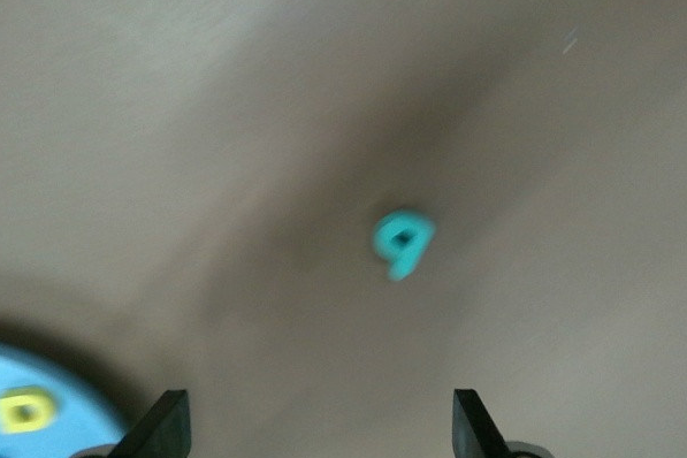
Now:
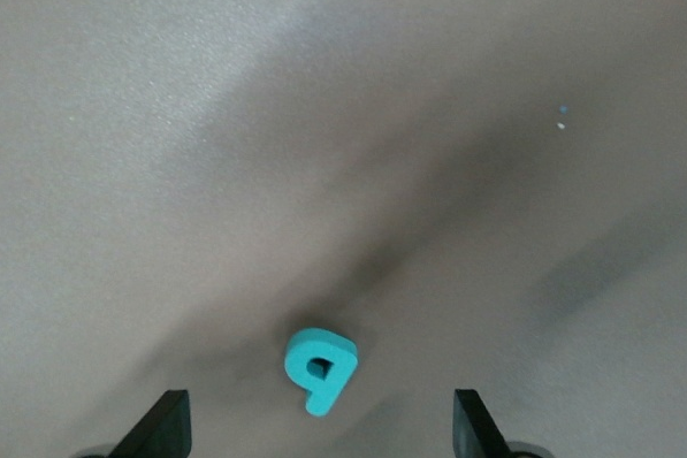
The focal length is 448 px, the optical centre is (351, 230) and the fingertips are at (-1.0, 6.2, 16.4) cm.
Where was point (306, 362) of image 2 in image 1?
[388, 240]
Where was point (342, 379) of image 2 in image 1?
[421, 244]
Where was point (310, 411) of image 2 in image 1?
[392, 277]
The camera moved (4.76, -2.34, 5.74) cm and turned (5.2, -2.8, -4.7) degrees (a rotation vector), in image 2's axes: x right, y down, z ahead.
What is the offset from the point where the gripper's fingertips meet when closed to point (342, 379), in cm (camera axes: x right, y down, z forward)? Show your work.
Match in image 1: (421, 244)
Lens distortion: small
Without the rotation = (421, 244) rotated by (-5.2, 2.8, 4.7) degrees = (441, 292)
Parallax in x = 441 - 342 = 99 px
Pixels from centre = 441 - 351 = 90 px
Depth = (focal length * move right - pixels from centre * move ahead) / parallax = (448 * 4.76 - 90 * 5.74) / 99 = (2132.48 - 516.6) / 99 = 1615.88 / 99 = 16.3 cm
Right of the camera = (x - centre x) * depth / focal length = (342 - 351) * 16.3 / 448 = -0.3 cm
Down from the camera = (y - centre y) * depth / focal length = (379 - 230) * 16.3 / 448 = 5.4 cm
From the fingertips = (right, down, depth) - fingertips = (-0.3, 5.4, 16.3) - (-1.0, 6.2, 16.4) = (0.7, -0.8, -0.1) cm
Between the fingers? yes
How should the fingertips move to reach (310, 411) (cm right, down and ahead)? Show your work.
Match in image 1: (392, 277)
Lens distortion: small
Without the rotation = (392, 277) rotated by (-5.2, 2.8, 4.7) degrees = (409, 323)
Parallax in x = 409 - 310 = 99 px
Pixels from centre = 409 - 351 = 58 px
Depth = (focal length * move right - pixels from centre * move ahead) / parallax = (448 * 4.76 - 58 * 5.74) / 99 = (2132.48 - 332.92) / 99 = 1799.56 / 99 = 18.2 cm
Right of the camera = (x - centre x) * depth / focal length = (310 - 351) * 18.2 / 448 = -1.7 cm
Down from the camera = (y - centre y) * depth / focal length = (411 - 230) * 18.2 / 448 = 7.4 cm
From the fingertips = (right, down, depth) - fingertips = (-1.7, 7.4, 18.2) - (-1.0, 6.2, 16.4) = (-0.7, 1.2, 1.8) cm
Between the fingers? no
